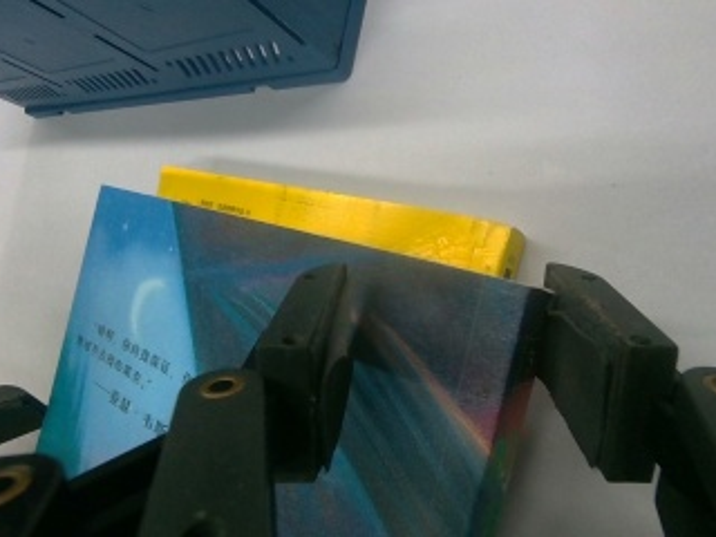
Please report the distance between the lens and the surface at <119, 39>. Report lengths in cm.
I'd estimate 18.8 cm.
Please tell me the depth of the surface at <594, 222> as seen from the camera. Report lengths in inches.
The camera is 4.7 in from the surface at <594, 222>.
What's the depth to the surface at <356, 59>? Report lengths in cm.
I'd say 17.5 cm.
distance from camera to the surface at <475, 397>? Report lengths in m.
I'd say 0.080 m.
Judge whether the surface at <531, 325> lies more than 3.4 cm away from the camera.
yes
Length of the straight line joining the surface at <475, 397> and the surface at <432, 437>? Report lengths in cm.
That's roughly 1.1 cm.
